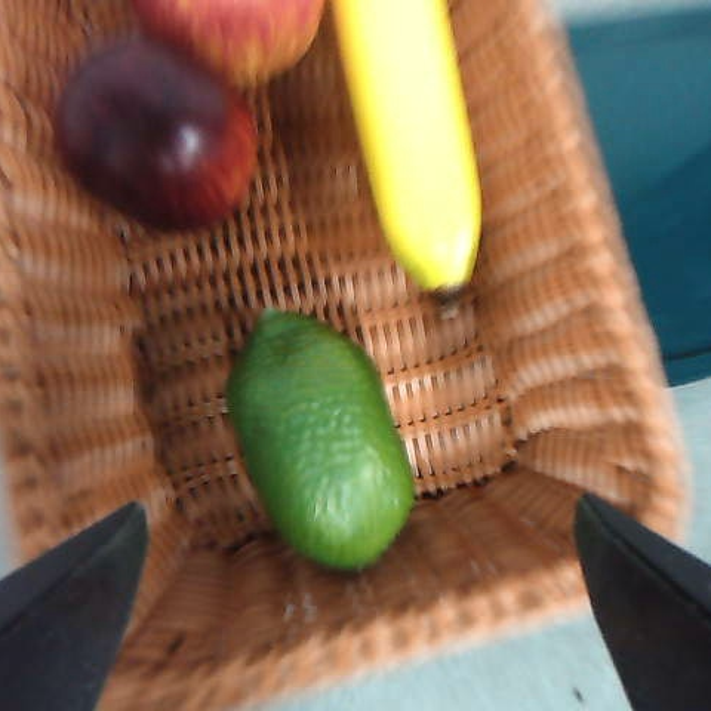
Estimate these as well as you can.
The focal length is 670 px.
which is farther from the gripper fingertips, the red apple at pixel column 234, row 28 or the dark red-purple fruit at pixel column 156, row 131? The red apple
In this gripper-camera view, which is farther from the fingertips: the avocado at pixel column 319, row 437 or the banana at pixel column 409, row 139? The banana
